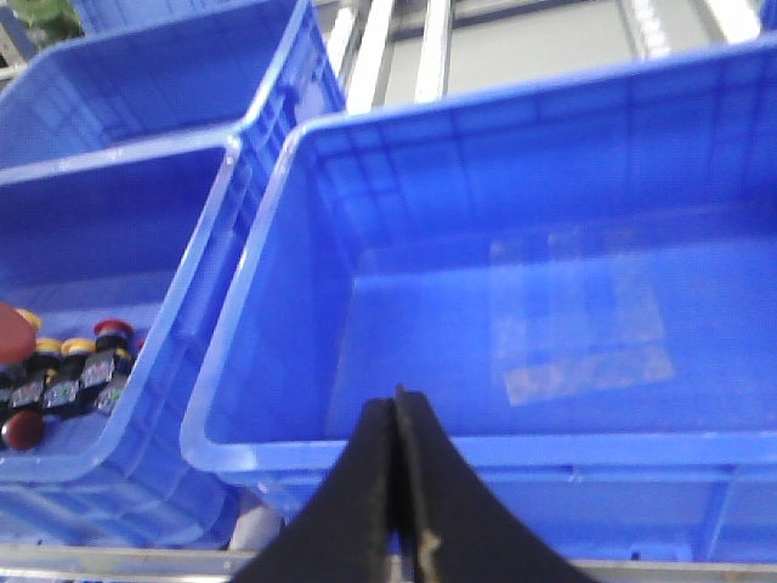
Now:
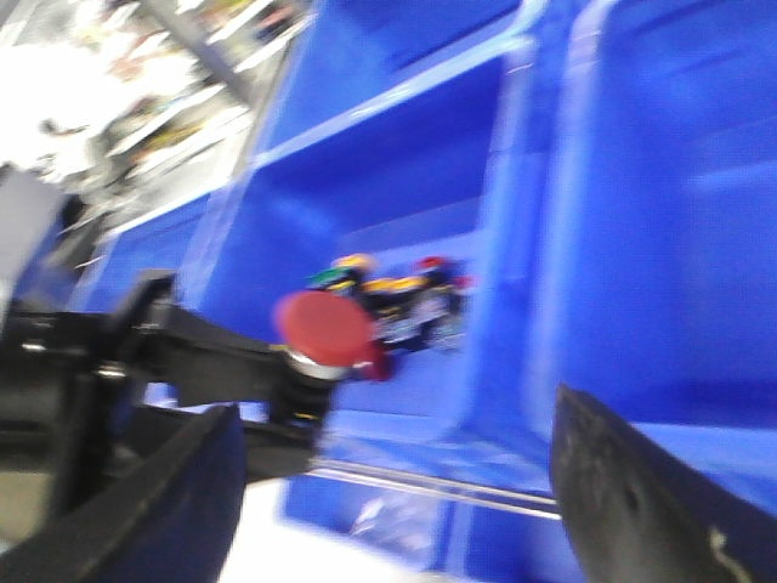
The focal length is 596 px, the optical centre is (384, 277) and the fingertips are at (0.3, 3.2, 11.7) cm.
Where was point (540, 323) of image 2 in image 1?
[204, 367]
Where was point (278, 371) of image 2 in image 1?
out of view
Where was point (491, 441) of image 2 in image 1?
[139, 483]
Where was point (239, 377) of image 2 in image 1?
out of view
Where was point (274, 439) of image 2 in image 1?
out of view
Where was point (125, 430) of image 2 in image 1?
out of view
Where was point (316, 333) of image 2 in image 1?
out of view
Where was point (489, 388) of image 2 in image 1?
[143, 431]
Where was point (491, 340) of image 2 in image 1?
[152, 385]
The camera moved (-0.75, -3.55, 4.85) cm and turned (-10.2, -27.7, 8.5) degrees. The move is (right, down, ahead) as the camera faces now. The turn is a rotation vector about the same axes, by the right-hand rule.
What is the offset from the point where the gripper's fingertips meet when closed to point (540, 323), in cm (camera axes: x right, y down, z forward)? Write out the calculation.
Same point in image 1: (204, 367)
Lens distortion: small
With the camera's turn undone = (204, 367) rotated by (10.2, 27.7, -8.5) degrees = (506, 261)
Shift in y = 261 - 323 = -62 px
Pixels from centre = 261 - 277 = -16 px
Depth = (focal length · move down - pixels from centre · move ahead) / shift = (596 · (-3.55) - (-16) · 4.85) / (-62) = (-2115.8 - (-77.6)) / (-62) = -2038.2 / (-62) = 32.9 cm
Right of the camera = (x - centre x) · depth / focal length = (540 - 384) · 32.9 / 596 = 8.6 cm
Down from the camera = (y - centre y) · depth / focal length = (323 - 277) · 32.9 / 596 = 2.5 cm
From the fingertips = (right, down, depth) - fingertips = (8.6, 2.5, 32.9) - (0.3, 3.2, 11.7) = (8.3, -0.7, 21.2) cm
Between the fingers? no
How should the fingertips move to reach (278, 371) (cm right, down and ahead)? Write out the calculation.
Same point in image 1: out of view, so can't triangulate
Estimated depth ≈ 25.5 cm
Right of the camera = (x - centre x) · depth / focal length = (278 - 384) · 25.5 / 596 = -4.5 cm
Down from the camera = (y - centre y) · depth / focal length = (371 - 277) · 25.5 / 596 = 4.0 cm
From the fingertips = (right, down, depth) - fingertips = (-4.5, 4.0, 25.5) - (0.3, 3.2, 11.7) = (-4.8, 0.8, 13.8) cm
Between the fingers? no
